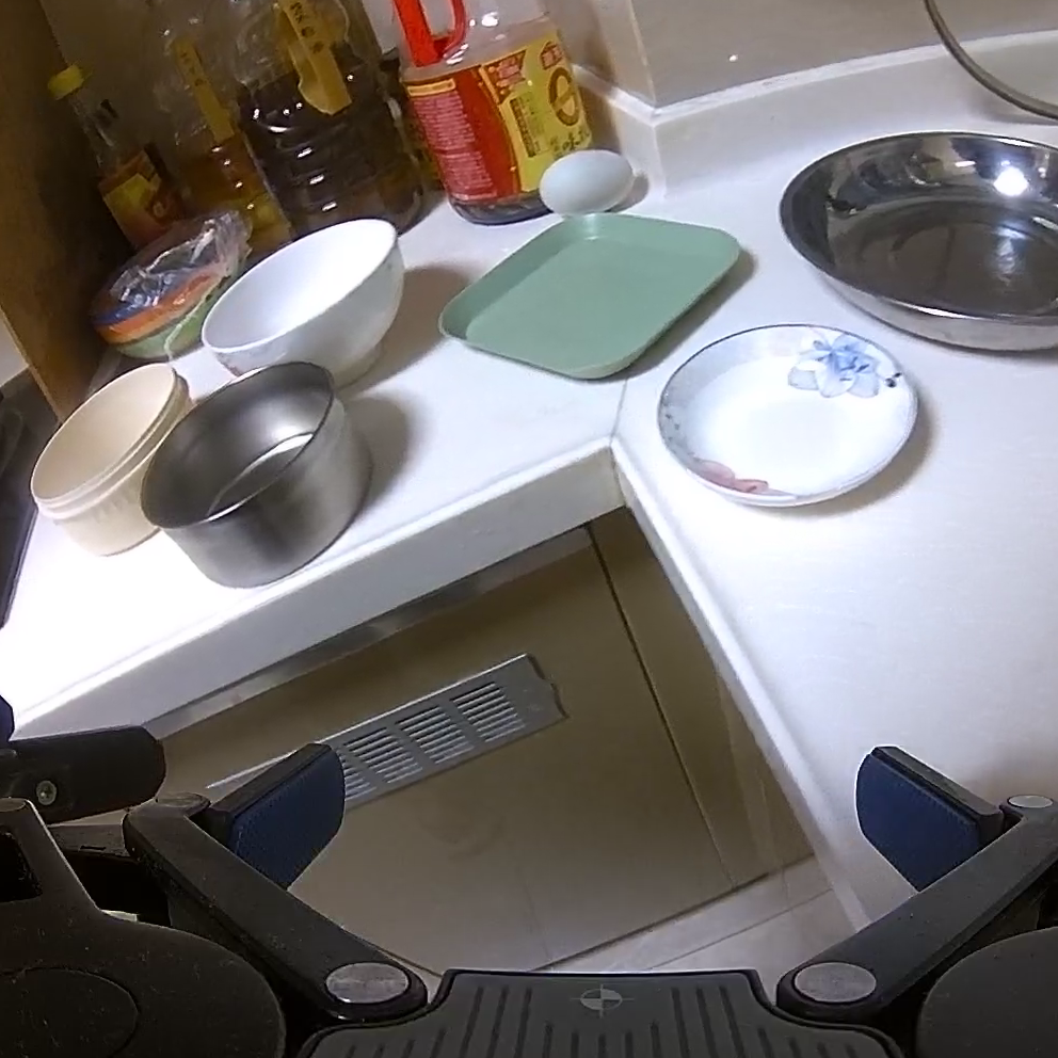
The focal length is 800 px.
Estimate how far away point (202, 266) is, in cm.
49.6
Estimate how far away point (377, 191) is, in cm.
53.6
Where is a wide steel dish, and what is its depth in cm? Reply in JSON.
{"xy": [981, 236], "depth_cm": 37.5}
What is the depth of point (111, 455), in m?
0.409
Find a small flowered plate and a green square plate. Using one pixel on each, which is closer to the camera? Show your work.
Small flowered plate: pixel (789, 417), depth ≈ 32.4 cm
Green square plate: pixel (592, 294), depth ≈ 42.4 cm
Depths: 32.4 < 42.4
Closer to the camera: small flowered plate
